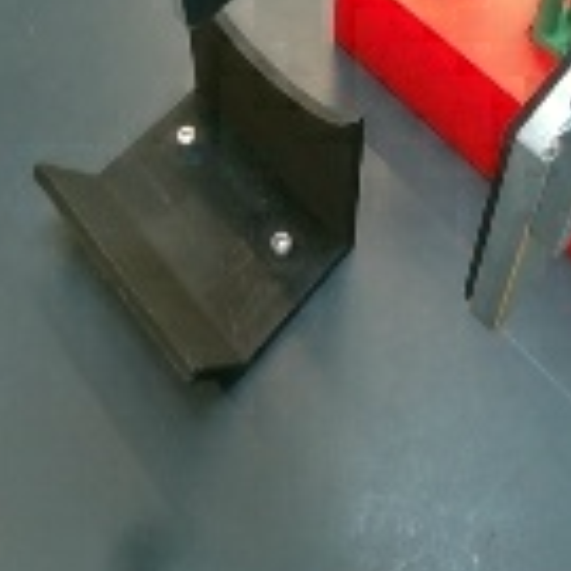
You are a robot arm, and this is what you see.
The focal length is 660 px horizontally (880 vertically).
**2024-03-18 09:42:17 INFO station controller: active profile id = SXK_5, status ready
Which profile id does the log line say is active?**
The active profile id is SXK_5.

**The dark fixture @ x=209, y=234 — depth? Answer in a sentence.**
The estimated depth of the dark fixture @ x=209, y=234 from the camera is 0.340m.

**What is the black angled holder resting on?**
The black angled holder is on a dark grey surface.

**For this image, determine the depth of pixel x=298, y=437. Answer in a sentence.**
From the lens, pixel x=298, y=437 is about 0.302m away.

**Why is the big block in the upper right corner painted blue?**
It's red, not blue.

**Tell me the distance from the camera to pixel x=535, y=518. Answer in a sentence.**
Pixel x=535, y=518 sits 0.284m from the camera.

**Can you tell me which is farther away, pixel x=509, y=564 or pixel x=158, y=162? Answer in a sentence.**
Looking at pixel x=509, y=564 and pixel x=158, y=162, the one further back is pixel x=158, y=162.

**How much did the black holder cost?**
The photo can't show what it cost.

